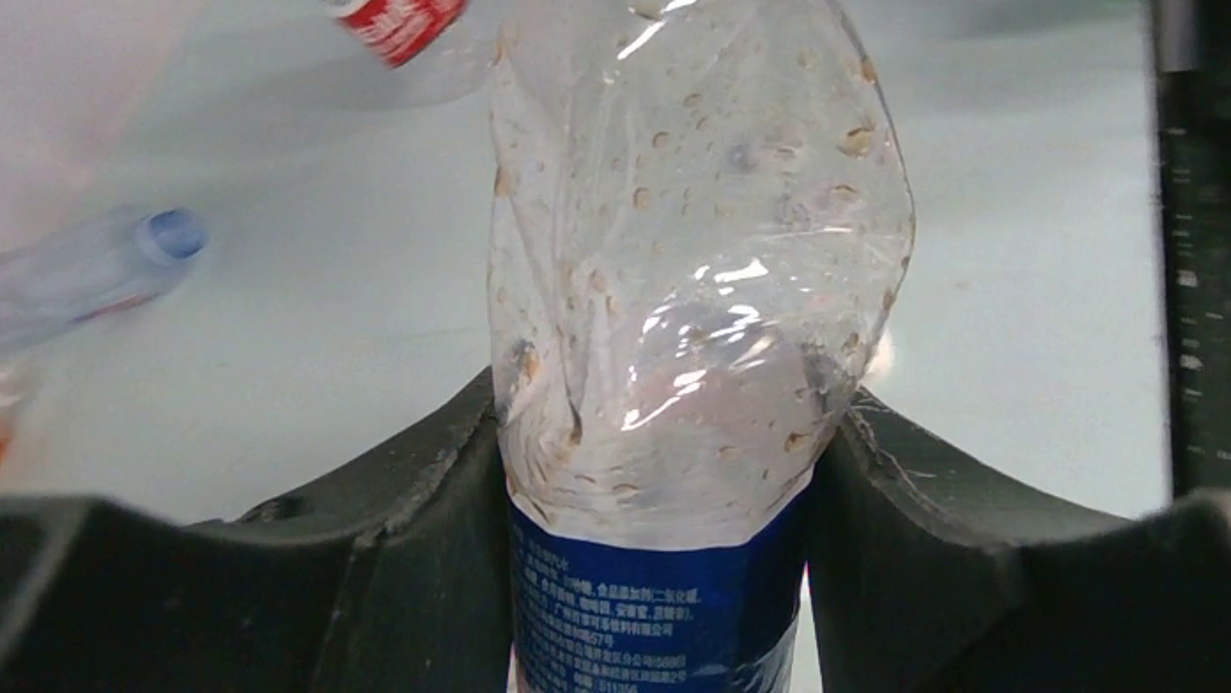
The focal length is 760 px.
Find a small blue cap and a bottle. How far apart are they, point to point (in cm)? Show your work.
Small blue cap: pixel (169, 233), depth ≈ 45.5 cm
Bottle: pixel (96, 268), depth ≈ 45.3 cm
Gap across the image ≈ 4.7 cm
Depth gap = 45.5 - 45.3 = 0.2 cm
Total distance = √(gap across the image² + depth gap²) = √(4.7² + 0.2²) = 4.7 cm
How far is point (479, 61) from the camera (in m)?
0.477
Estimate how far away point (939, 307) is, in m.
0.311
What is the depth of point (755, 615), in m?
0.098
